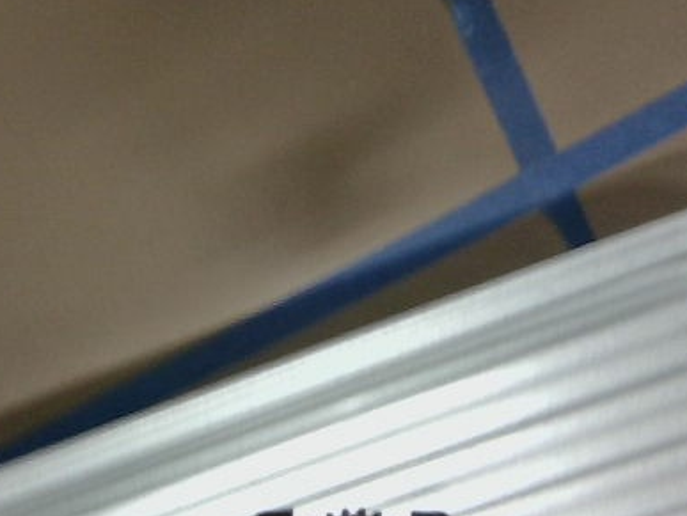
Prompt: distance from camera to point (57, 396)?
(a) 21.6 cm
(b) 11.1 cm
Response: (a) 21.6 cm

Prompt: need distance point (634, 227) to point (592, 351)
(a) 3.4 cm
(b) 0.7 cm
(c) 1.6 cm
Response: (a) 3.4 cm

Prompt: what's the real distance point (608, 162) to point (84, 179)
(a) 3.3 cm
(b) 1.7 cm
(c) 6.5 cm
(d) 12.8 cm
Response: (d) 12.8 cm

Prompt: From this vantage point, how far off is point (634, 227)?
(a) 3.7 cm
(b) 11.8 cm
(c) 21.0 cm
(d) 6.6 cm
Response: (c) 21.0 cm

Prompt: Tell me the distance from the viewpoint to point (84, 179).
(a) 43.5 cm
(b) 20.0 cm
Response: (b) 20.0 cm

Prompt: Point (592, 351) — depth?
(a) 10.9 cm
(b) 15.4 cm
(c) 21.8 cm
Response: (c) 21.8 cm

